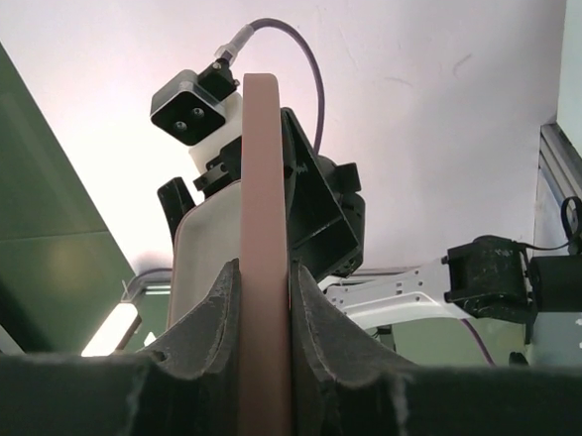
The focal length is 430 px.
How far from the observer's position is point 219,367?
65 mm

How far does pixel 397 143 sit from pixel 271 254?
26.57 inches

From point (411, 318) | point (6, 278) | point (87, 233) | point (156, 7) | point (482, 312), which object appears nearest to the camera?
point (482, 312)

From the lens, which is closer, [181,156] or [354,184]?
[354,184]

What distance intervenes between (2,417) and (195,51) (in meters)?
0.78

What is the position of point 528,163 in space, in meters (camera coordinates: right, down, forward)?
(0.400, -0.091, 0.731)

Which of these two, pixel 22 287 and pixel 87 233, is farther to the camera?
pixel 22 287

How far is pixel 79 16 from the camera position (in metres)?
0.74

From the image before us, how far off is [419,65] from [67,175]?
3.595 ft

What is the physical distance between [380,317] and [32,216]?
53.65 inches

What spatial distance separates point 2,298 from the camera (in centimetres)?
179.5

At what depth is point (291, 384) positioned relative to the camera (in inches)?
4.11

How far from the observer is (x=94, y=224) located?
4.579 feet

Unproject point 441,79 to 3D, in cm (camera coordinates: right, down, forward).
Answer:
(23.6, -21.7, 68.1)

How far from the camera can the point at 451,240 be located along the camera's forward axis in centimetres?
85.3

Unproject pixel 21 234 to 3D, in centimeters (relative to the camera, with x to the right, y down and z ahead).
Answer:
(-98.8, 6.0, 151.6)

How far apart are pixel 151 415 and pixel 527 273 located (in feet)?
1.72

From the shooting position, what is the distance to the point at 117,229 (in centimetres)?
104.4

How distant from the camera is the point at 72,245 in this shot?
4.868 ft

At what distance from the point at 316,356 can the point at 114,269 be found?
1583 mm

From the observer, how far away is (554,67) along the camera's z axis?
0.64 m

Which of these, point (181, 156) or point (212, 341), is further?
point (181, 156)

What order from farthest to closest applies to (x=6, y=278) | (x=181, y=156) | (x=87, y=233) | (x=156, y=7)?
(x=6, y=278), (x=87, y=233), (x=181, y=156), (x=156, y=7)
